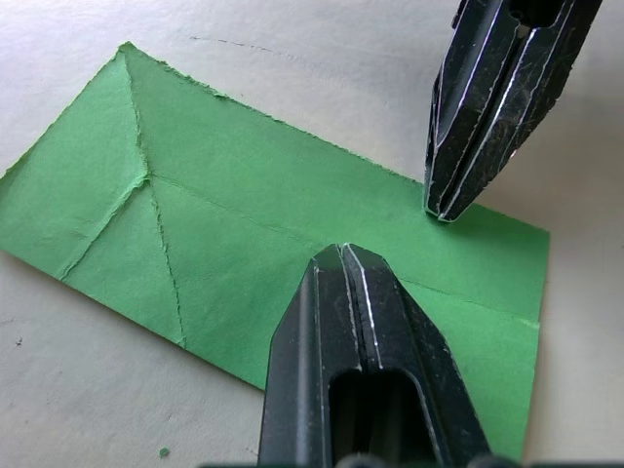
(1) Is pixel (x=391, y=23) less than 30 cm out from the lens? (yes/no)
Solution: yes
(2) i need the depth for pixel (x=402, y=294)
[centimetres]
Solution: It's roughly 7.0 cm from the lens.
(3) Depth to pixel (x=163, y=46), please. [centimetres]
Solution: 12.6 cm.
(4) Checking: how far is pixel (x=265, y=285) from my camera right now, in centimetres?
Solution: Its depth is about 9.3 cm.
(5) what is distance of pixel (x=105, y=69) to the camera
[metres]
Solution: Estimated at 0.117 m.
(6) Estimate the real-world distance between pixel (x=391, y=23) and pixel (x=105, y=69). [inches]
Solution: Roughly 3.9 in in a straight line.
